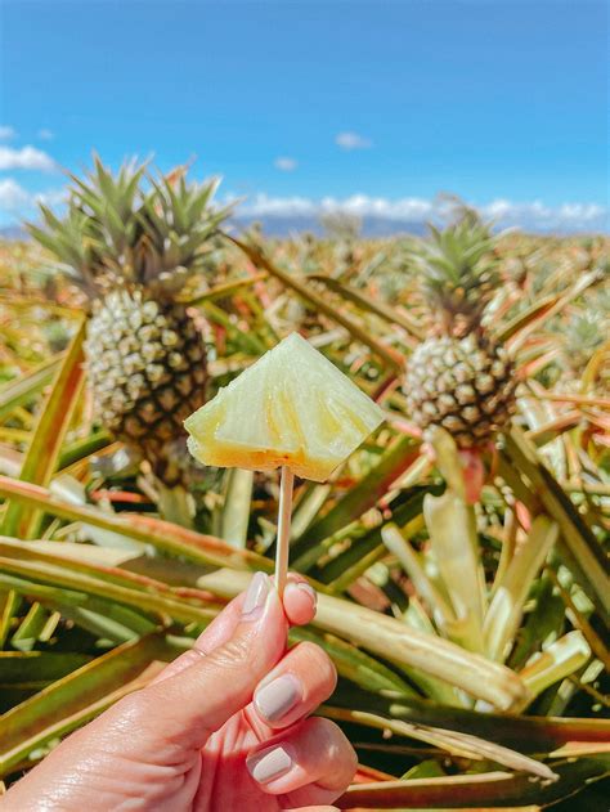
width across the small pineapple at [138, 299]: 10.9 centimeters.
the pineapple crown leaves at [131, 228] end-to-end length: 17.9 centimeters.
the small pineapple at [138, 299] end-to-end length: 29.0 centimeters.
